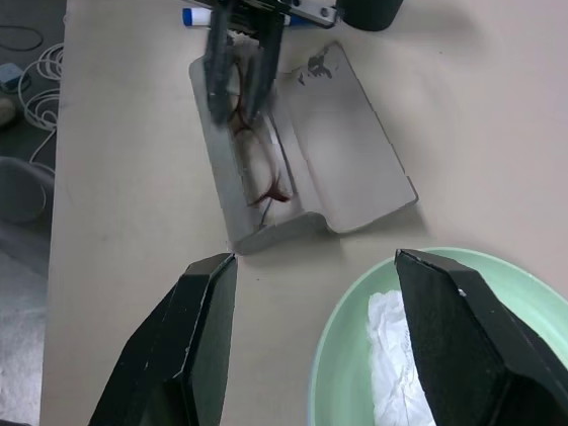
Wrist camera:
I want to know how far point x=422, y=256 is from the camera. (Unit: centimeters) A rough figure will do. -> 8 cm.
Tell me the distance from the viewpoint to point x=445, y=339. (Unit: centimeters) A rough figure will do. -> 7 cm.
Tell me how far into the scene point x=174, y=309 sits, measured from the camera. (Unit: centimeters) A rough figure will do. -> 6 cm.
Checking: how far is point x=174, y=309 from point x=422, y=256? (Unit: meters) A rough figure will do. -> 0.05 m.
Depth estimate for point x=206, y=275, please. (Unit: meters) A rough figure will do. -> 0.07 m.
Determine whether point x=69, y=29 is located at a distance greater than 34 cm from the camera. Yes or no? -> No.
